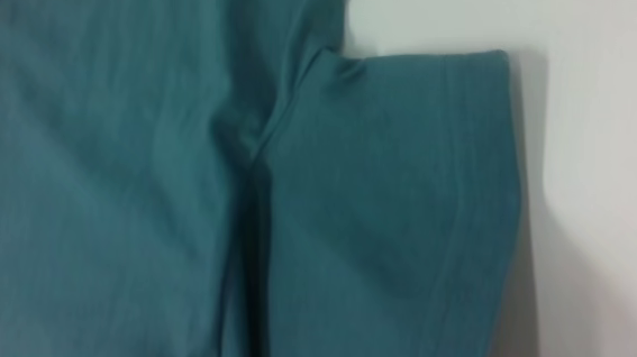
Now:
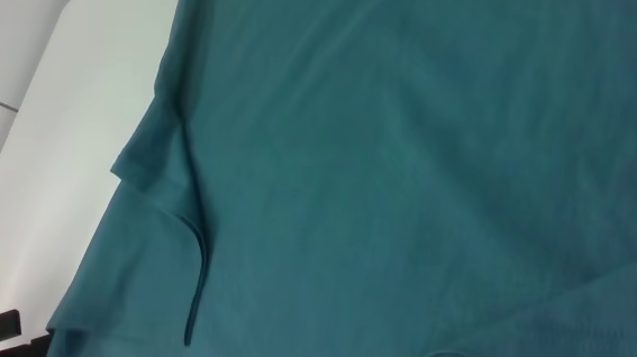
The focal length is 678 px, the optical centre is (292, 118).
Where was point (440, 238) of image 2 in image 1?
[53, 199]
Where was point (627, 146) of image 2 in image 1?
[170, 77]
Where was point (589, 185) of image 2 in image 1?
[149, 117]
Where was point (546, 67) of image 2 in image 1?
[116, 27]
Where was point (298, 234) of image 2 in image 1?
out of view
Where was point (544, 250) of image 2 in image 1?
[124, 182]
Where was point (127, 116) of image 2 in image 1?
out of view
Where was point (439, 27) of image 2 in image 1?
[40, 12]
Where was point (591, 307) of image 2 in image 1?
[154, 216]
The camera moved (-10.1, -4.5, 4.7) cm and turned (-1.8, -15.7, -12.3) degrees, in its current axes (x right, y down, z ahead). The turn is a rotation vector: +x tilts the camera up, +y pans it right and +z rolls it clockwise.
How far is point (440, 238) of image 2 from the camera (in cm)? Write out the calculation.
Match in image 1: (53, 199)
Lens distortion: small
Without the rotation = (53, 199) rotated by (1.8, 15.7, 12.3) degrees = (238, 143)
Disparity in x = 238 - 440 = -202 px
Pixels from centre = 238 - 292 = -54 px
Depth = (focal length * move right - pixels from centre * move ahead) / disparity = (678 * (-10.1) - (-54) * 4.7) / (-202) = (-6847.8 - (-253.8)) / (-202) = -6594 / (-202) = 32.6 cm
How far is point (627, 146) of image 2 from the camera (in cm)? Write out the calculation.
Match in image 1: (170, 77)
Lens distortion: small
Without the rotation = (170, 77) rotated by (1.8, 15.7, 12.3) degrees = (370, 51)
Disparity in x = 370 - 627 = -257 px
Pixels from centre = 370 - 292 = 78 px
Depth = (focal length * move right - pixels from centre * move ahead) / disparity = (678 * (-10.1) - 78 * 4.7) / (-257) = (-6847.8 - 366.6) / (-257) = -7214.4 / (-257) = 28.1 cm
